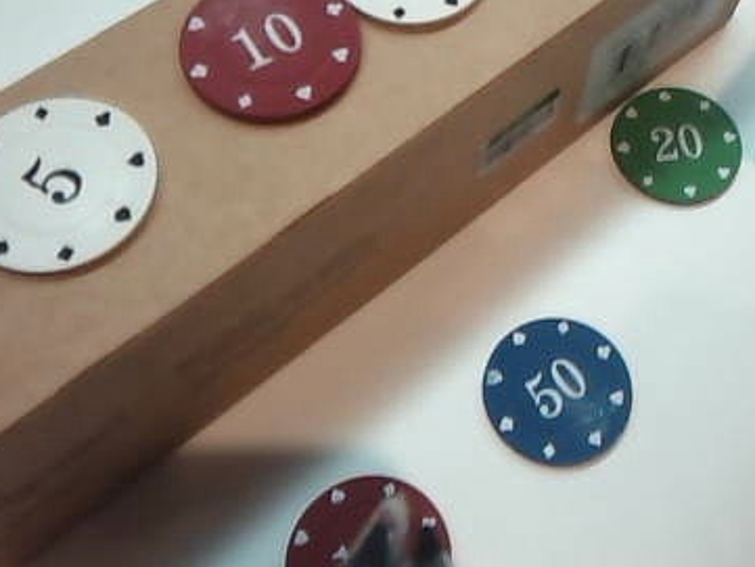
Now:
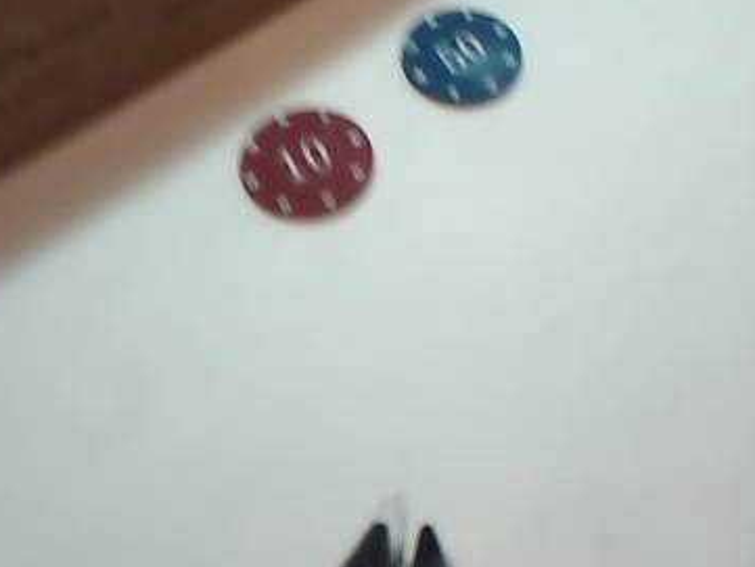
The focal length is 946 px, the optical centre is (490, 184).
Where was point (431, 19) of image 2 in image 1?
[519, 333]
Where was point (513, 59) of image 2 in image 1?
[619, 396]
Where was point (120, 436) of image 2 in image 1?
out of view
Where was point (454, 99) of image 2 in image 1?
[548, 456]
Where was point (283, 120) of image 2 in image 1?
[337, 492]
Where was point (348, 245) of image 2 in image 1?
out of view
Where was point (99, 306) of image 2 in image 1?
out of view
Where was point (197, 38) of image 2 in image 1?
[233, 387]
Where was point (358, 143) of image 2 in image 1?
[429, 526]
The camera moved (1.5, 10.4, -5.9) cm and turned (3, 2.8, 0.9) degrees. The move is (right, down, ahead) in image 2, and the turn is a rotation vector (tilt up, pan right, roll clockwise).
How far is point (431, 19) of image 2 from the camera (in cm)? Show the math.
Match in image 1: (519, 333)
Lens distortion: small
With the camera's turn undone = (519, 333) rotated by (-3, -2.8, -0.9) degrees = (476, 384)
Parallax in y = 384 - 19 = 365 px
Pixels from centre = 384 - 184 = 200 px
Depth = (focal length · move down - pixels from centre · move ahead) / parallax = (946 · 10.4 - 200 · (-5.9)) / 365 = (9838.4 - (-1180)) / 365 = 11018.4 / 365 = 30.2 cm
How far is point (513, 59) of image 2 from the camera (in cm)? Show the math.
Match in image 1: (619, 396)
Lens distortion: small
With the camera's turn undone = (619, 396) rotated by (-3, -2.8, -0.9) degrees = (577, 446)
Parallax in y = 446 - 59 = 387 px
Pixels from centre = 446 - 184 = 262 px
Depth = (focal length · move down - pixels from centre · move ahead) / parallax = (946 · 10.4 - 262 · (-5.9)) / 387 = (9838.4 - (-1545.8)) / 387 = 11384.2 / 387 = 29.4 cm
